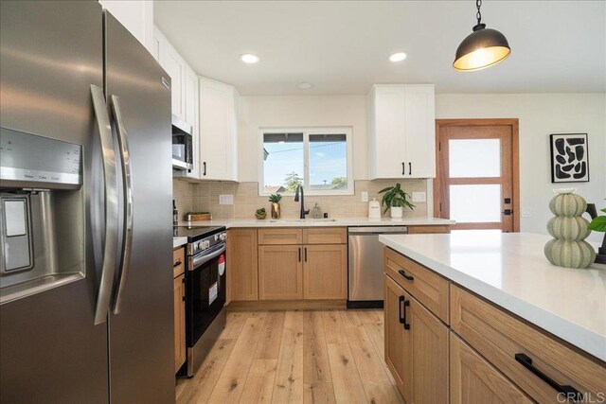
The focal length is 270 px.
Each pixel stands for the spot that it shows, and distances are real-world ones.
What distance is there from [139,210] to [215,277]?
147 centimetres

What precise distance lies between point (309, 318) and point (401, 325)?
142cm

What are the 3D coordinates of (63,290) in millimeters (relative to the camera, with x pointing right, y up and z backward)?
(-549, -205, -614)

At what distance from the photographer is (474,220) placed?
355 cm

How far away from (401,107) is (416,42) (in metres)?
0.88

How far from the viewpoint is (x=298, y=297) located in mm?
2855

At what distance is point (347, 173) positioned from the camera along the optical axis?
357 centimetres

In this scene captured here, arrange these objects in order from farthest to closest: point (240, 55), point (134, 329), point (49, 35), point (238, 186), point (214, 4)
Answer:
1. point (238, 186)
2. point (240, 55)
3. point (214, 4)
4. point (134, 329)
5. point (49, 35)

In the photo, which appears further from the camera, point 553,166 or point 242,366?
point 553,166

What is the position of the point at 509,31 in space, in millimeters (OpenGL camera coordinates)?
(1728, 1423, -2230)

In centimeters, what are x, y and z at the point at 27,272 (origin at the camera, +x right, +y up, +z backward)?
(-59, -15, -57)

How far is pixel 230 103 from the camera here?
123 inches

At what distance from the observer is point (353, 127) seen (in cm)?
355

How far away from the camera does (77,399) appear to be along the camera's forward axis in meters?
0.66

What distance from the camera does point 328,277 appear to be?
2869 millimetres

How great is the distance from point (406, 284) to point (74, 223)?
4.41 feet

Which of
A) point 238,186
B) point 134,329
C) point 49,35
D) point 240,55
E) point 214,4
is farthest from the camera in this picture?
point 238,186

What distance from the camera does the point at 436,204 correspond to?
3518 millimetres

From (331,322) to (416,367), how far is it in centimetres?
142

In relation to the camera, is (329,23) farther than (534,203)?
No

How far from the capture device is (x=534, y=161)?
355 centimetres

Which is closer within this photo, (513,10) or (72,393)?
(72,393)

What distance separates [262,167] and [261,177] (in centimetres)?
13
